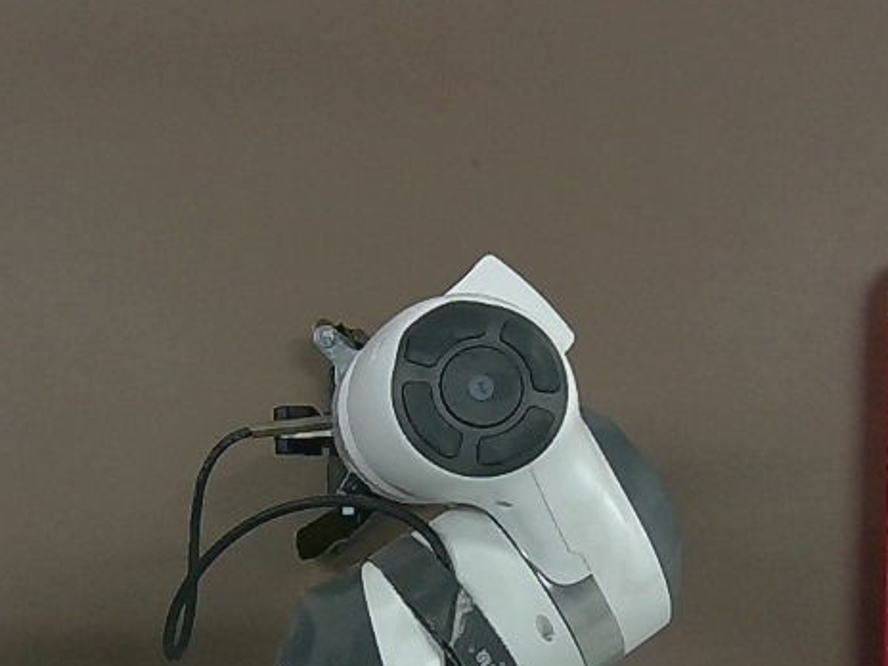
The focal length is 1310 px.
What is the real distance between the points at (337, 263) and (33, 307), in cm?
20.5
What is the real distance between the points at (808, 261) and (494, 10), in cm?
27.1
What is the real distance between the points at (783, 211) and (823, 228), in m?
0.029
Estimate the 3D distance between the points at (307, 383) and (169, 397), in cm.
9.1
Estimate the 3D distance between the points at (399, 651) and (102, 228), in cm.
47.1
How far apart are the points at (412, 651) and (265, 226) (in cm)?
43.6
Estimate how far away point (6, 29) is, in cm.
88.8
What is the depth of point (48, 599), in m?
0.848
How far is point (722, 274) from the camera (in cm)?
87.4
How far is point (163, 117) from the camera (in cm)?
88.3
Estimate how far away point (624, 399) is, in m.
0.858
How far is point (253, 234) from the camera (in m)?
0.877
